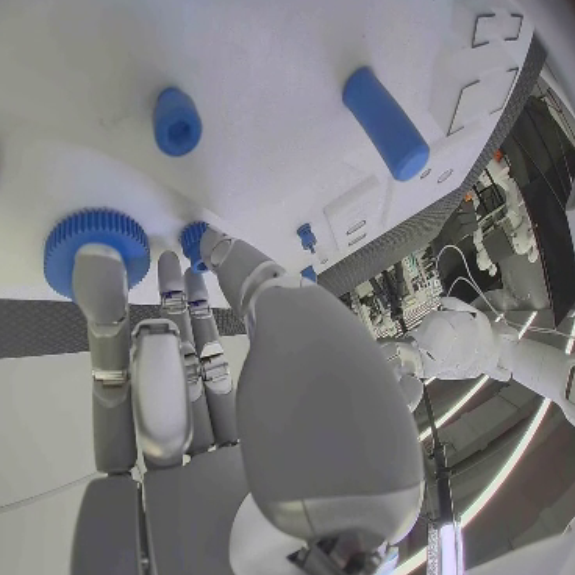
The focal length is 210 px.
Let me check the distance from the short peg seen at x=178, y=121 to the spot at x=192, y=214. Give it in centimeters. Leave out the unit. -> 7.6
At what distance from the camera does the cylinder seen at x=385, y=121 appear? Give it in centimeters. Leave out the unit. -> 7.1
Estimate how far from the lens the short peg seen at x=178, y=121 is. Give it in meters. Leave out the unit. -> 0.046
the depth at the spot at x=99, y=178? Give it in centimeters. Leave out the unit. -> 6.3
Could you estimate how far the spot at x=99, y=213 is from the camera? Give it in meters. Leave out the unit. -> 0.073
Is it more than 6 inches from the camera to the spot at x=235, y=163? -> no
